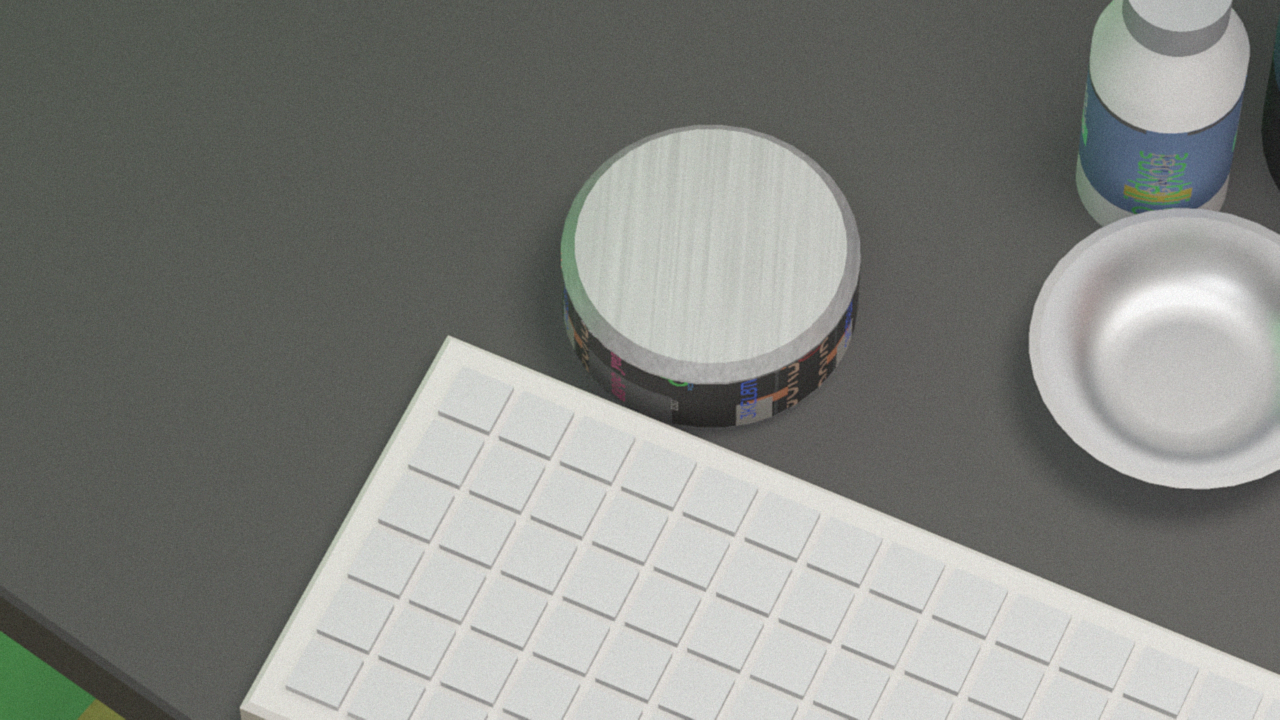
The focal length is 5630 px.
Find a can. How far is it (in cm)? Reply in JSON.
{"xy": [710, 276], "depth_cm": 158.5}
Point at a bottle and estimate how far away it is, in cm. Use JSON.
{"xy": [1161, 107], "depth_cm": 156.8}
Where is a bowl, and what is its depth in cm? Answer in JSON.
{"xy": [1167, 347], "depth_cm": 160.9}
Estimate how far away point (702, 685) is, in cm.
154.2
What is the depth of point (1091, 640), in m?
1.55
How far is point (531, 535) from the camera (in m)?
1.56
